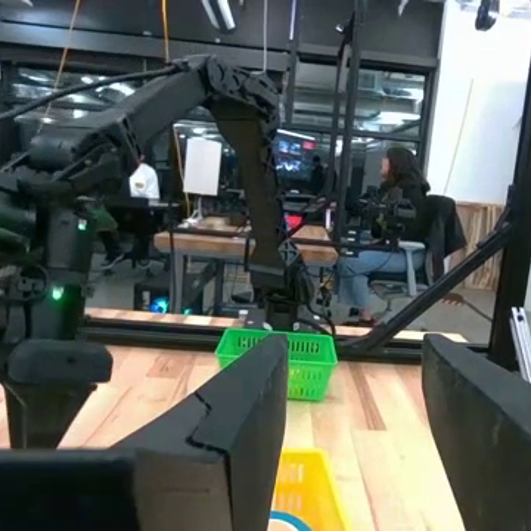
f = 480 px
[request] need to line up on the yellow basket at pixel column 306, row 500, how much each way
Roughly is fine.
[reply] 0.02 m left, 0.25 m down
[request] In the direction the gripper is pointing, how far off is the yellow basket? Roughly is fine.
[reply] 0.20 m
